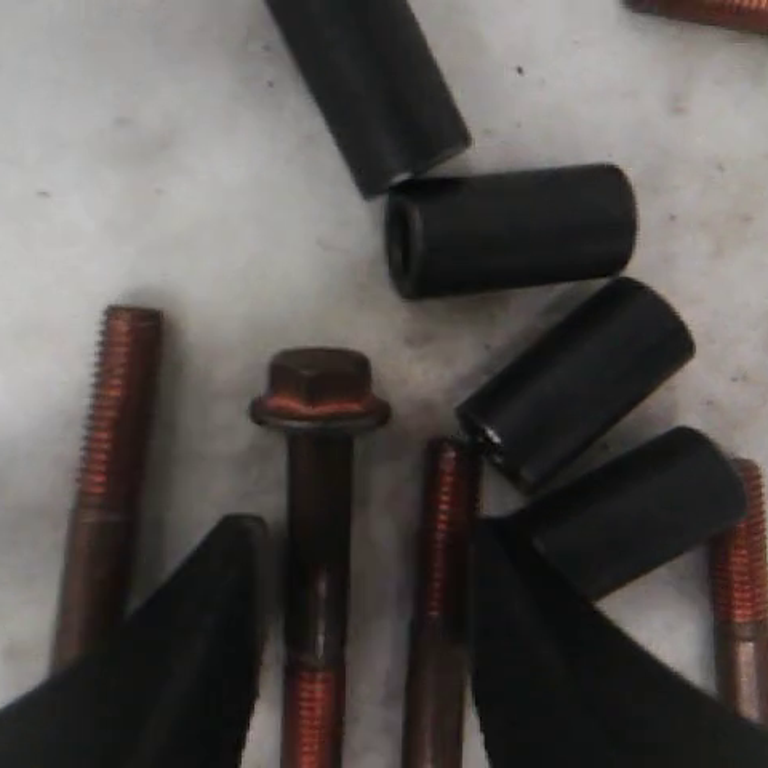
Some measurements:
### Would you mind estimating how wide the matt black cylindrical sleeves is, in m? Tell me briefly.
That'd be about 0.015 m.

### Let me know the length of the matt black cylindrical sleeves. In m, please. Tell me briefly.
Approximately 0.034 m.

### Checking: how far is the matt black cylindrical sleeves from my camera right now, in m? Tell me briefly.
0.101 m or so.

